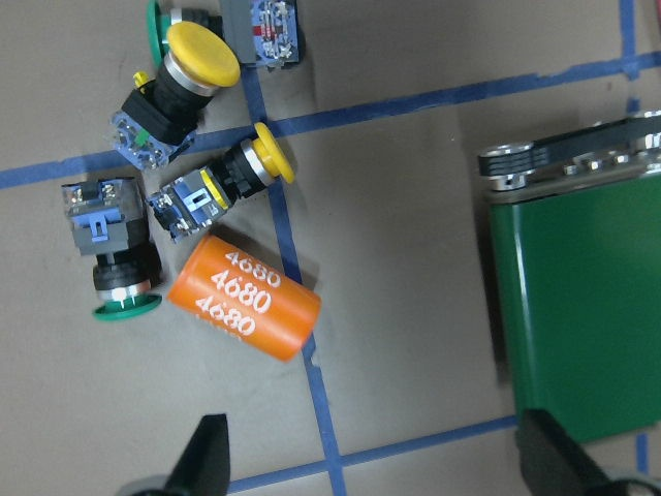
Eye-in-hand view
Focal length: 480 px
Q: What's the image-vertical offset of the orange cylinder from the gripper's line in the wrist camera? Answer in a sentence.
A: Seen from the wrist camera, the orange cylinder sits off the gripper axis vertically, at 2.5 cm up.
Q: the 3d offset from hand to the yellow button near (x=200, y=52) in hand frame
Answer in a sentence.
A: The TCP reaches the yellow button near (x=200, y=52) after a tool-frame translation of 7.6 cm left, 14.3 cm up and 8.2 cm forward.
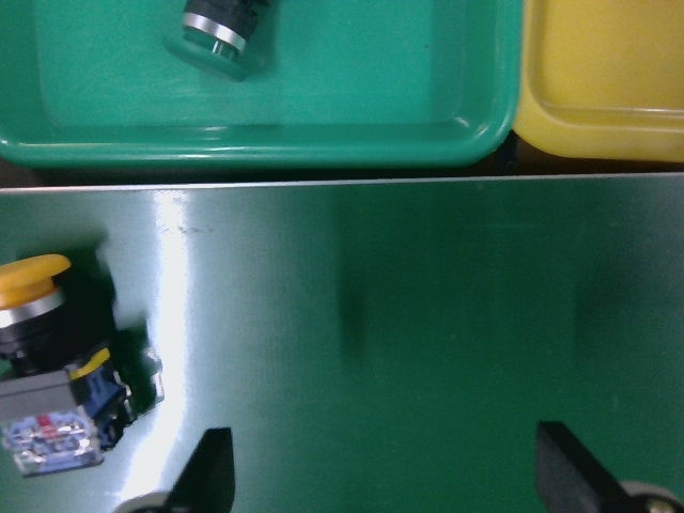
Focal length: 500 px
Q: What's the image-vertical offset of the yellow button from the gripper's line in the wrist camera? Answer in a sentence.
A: Seen from the wrist camera, the yellow button sits off the gripper axis vertically, at 4.7 cm up.
